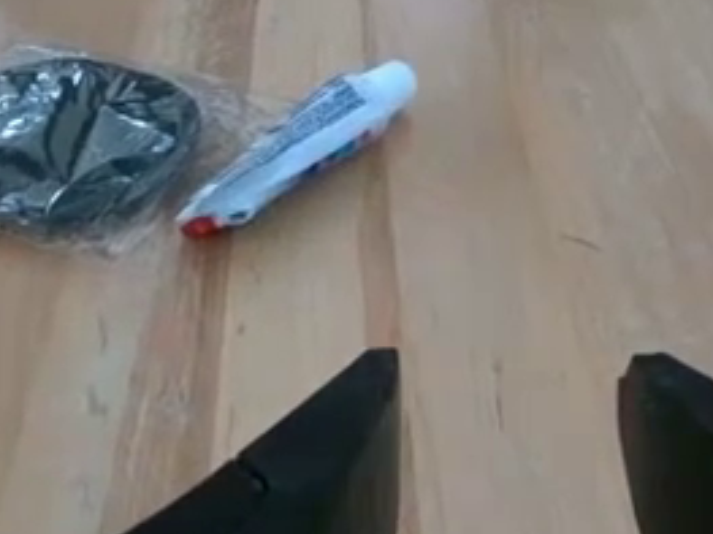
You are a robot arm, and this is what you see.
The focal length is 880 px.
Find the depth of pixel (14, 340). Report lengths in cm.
about 24 cm

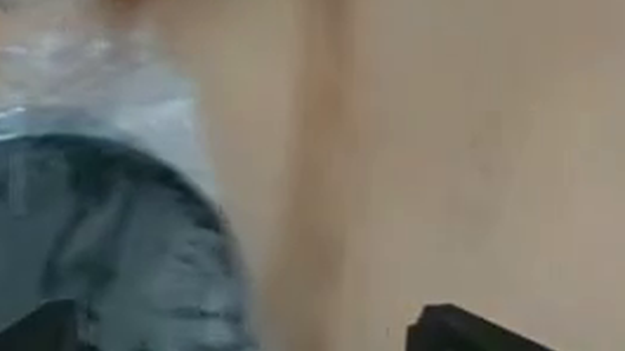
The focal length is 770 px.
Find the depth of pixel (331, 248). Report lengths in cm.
about 14 cm

